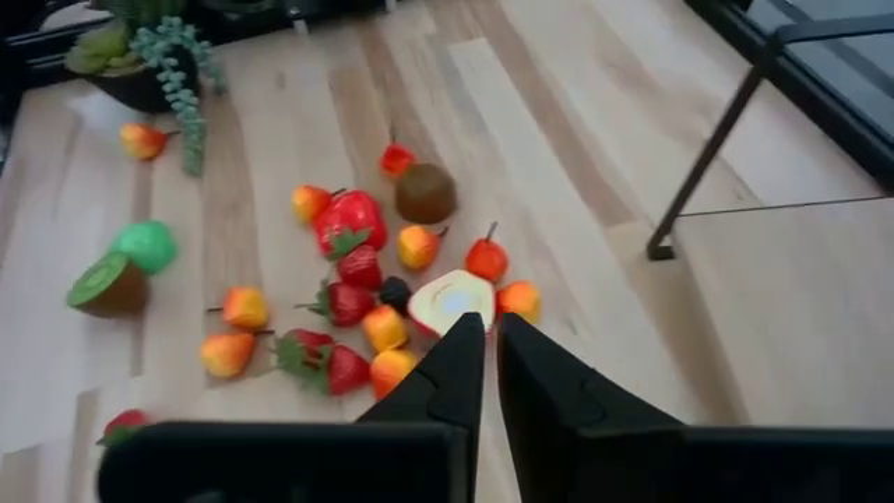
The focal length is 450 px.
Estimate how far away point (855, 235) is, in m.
0.285
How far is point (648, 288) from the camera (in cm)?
32.6
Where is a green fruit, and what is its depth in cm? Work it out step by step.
Position in the image: (144, 242)
Edges: (125, 229), (172, 259)
Span in the image = √((172 − 125)² + (259 − 229)²) = 56 px
Actual span ≈ 4.1 cm
Depth = focal length × actual span ÷ span in the image = 450 × 4.1 ÷ 56 = 32.9 cm
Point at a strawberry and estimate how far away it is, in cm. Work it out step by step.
Position in the image: (345, 301)
Edges: (328, 319), (345, 284)
Span in the image = √((345 − 328)² + (319 − 284)²) = 39 px
Actual span ≈ 2.7 cm
Depth = focal length × actual span ÷ span in the image = 450 × 2.7 ÷ 39 = 31.2 cm
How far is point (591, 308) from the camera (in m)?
0.322
